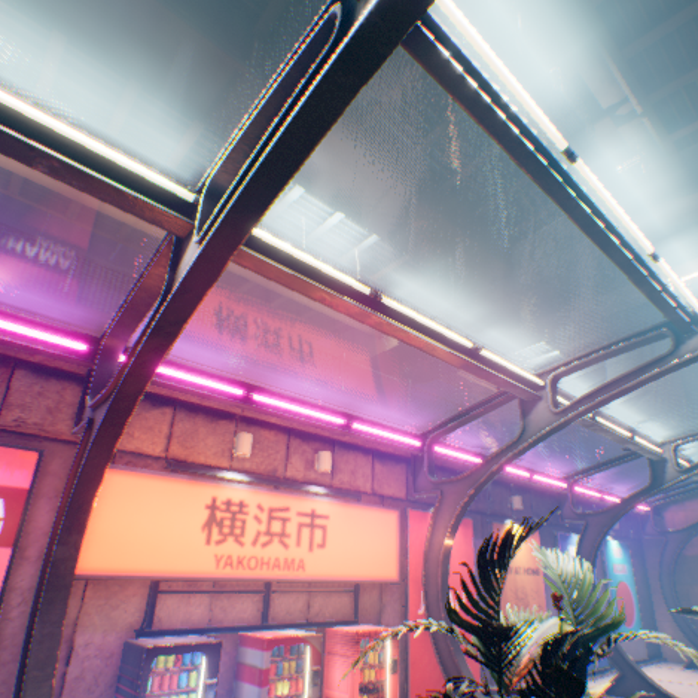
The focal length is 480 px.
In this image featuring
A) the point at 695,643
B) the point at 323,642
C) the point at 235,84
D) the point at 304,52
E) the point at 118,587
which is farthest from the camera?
the point at 695,643

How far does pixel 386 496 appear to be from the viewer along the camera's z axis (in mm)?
11265

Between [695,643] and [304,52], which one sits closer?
[304,52]

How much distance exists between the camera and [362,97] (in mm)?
14073

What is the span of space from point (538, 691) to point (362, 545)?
6.38m

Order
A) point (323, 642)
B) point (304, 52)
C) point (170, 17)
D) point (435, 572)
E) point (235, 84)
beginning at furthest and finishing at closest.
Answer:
point (235, 84)
point (170, 17)
point (435, 572)
point (323, 642)
point (304, 52)

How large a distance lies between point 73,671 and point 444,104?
599 inches

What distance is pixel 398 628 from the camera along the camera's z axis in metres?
4.21

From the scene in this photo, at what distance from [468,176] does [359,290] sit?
35.5 ft

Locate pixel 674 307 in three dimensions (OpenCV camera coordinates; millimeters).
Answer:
(5161, -639, 7317)

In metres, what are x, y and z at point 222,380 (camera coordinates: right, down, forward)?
(-2.18, 0.58, 8.43)

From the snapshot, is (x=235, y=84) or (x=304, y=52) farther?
(x=235, y=84)

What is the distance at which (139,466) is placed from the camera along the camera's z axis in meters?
8.00

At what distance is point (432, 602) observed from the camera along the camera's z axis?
31.6ft

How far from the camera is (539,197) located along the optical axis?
17.1 meters

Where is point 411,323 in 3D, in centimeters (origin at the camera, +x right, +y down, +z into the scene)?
(100, -37, 746)

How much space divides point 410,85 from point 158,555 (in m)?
12.7

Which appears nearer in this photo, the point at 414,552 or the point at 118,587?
the point at 118,587

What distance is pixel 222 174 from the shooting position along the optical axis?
5153mm

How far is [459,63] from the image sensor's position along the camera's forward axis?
14.0 ft

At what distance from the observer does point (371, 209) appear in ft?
51.1

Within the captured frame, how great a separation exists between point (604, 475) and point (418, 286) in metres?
31.6

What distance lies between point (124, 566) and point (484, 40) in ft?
47.7
